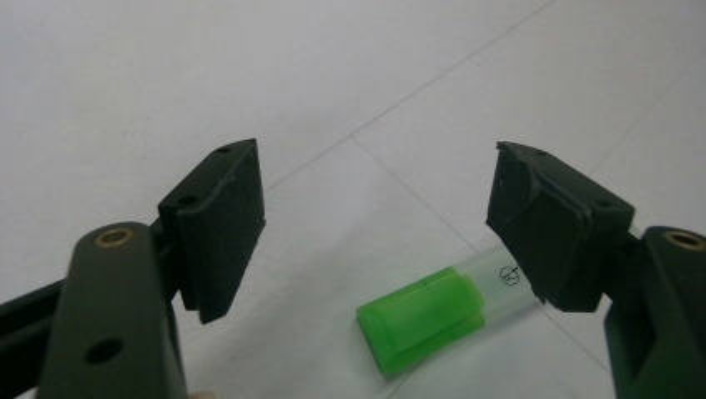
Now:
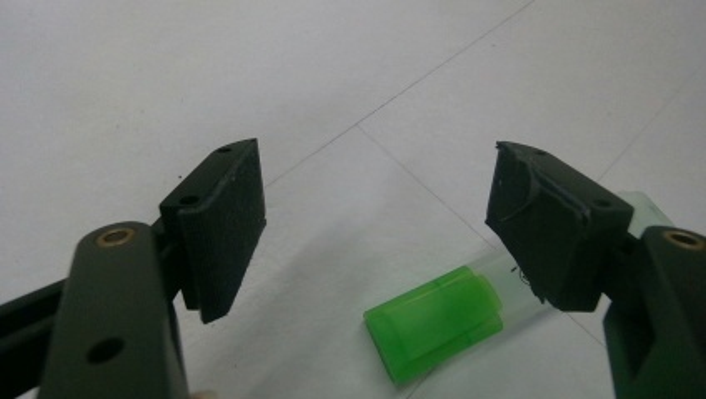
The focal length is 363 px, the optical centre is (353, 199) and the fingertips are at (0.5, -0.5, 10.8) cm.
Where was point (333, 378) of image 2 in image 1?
[326, 371]
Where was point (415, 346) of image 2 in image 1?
[403, 339]
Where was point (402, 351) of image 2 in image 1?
[391, 344]
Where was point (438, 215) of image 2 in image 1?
[426, 220]
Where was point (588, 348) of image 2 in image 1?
[563, 344]
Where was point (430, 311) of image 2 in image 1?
[417, 307]
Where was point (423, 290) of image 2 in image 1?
[412, 288]
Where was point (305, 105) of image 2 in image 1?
[303, 116]
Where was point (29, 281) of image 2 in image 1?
[35, 277]
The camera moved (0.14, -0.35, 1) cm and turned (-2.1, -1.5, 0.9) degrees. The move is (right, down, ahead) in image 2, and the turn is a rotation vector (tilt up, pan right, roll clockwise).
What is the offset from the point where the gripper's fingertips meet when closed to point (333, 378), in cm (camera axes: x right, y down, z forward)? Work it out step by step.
Same point in image 1: (326, 371)
Lens distortion: small
Without the rotation = (326, 371) rotated by (2.1, 1.5, -0.9) degrees = (338, 355)
Disparity in y = 355 − 378 = -23 px
Pixels from centre = 355 − 199 = 156 px
Depth = (focal length × move down − pixels from centre × move ahead) ÷ disparity = (363 × (-0.35) − 156 × 1) ÷ (-23) = (-127.05 − 156) ÷ (-23) = -283.05 ÷ (-23) = 12.3 cm
Right of the camera = (x − centre x) × depth ÷ focal length = (333 − 353) × 12.3 ÷ 363 = -0.7 cm
Down from the camera = (y − centre y) × depth ÷ focal length = (378 − 199) × 12.3 ÷ 363 = 6.1 cm
From the fingertips = (right, down, depth) − fingertips = (-0.7, 6.1, 12.3) − (0.5, -0.5, 10.8) = (-1.2, 6.6, 1.5) cm
Is that point where the fingertips would close? no
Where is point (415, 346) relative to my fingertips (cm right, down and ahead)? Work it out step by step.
Same point in image 1: (403, 339)
Lens distortion: small
Without the rotation = (403, 339) rotated by (2.1, 1.5, -0.9) degrees = (414, 324)
Disparity in y = 324 − 346 = -22 px
Pixels from centre = 324 − 199 = 125 px
Depth = (focal length × move down − pixels from centre × move ahead) ÷ disparity = (363 × (-0.35) − 125 × 1) ÷ (-22) = (-127.05 − 125) ÷ (-22) = -252.05 ÷ (-22) = 11.5 cm
Right of the camera = (x − centre x) × depth ÷ focal length = (415 − 353) × 11.5 ÷ 363 = 2.0 cm
Down from the camera = (y − centre y) × depth ÷ focal length = (346 − 199) × 11.5 ÷ 363 = 4.7 cm
From the fingertips = (right, down, depth) − fingertips = (2.0, 4.7, 11.5) − (0.5, -0.5, 10.8) = (1.5, 5.2, 0.7) cm
Is that point where the fingertips would close? no
